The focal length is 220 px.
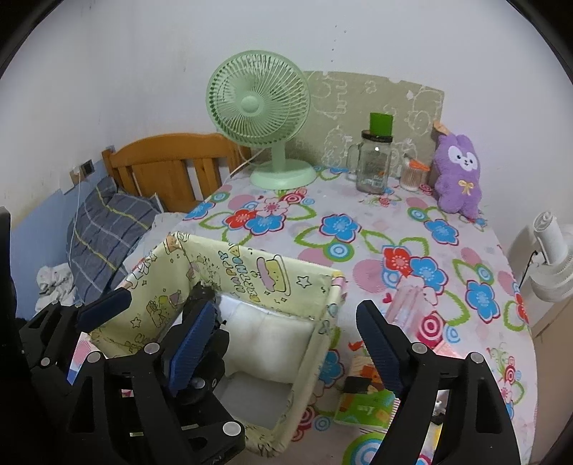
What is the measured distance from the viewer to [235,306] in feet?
0.839

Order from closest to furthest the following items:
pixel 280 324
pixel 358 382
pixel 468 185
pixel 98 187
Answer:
pixel 358 382
pixel 280 324
pixel 468 185
pixel 98 187

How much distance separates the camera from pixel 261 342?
0.197 meters

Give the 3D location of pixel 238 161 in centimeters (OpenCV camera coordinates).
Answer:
(-14.7, -26.7, 65.6)

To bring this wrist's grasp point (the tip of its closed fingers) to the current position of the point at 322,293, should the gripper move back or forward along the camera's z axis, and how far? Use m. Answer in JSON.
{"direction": "forward", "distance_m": 0.070}

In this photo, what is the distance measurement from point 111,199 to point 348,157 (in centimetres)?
106.2

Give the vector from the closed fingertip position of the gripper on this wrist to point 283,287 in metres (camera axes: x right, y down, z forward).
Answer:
(-0.003, 0.004, 0.081)

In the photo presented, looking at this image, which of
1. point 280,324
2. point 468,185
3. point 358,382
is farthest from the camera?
point 468,185

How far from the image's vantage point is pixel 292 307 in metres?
0.225

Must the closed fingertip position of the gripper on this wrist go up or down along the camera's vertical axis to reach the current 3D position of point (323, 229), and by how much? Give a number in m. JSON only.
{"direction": "up", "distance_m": 0.063}

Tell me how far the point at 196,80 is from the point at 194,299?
70.2 cm

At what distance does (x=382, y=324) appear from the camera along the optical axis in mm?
88

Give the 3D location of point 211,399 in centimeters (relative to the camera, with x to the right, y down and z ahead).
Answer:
(-2.9, 6.2, 6.9)

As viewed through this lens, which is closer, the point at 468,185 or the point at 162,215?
the point at 468,185

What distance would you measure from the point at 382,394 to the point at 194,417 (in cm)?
16.9

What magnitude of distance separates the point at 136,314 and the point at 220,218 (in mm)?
278

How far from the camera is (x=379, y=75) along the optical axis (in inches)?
15.46

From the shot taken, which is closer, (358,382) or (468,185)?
(358,382)

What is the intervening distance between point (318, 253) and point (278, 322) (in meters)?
0.149

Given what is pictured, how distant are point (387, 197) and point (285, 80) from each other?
0.333m

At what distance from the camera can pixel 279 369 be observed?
0.178 metres

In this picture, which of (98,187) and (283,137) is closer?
(283,137)

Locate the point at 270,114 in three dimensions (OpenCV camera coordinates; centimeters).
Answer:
(-2.6, -24.4, 36.2)

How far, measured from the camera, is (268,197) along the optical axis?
481 millimetres

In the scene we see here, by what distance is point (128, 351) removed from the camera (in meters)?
0.167

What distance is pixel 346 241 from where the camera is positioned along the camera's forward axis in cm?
35.4

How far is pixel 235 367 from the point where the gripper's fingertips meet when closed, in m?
0.110
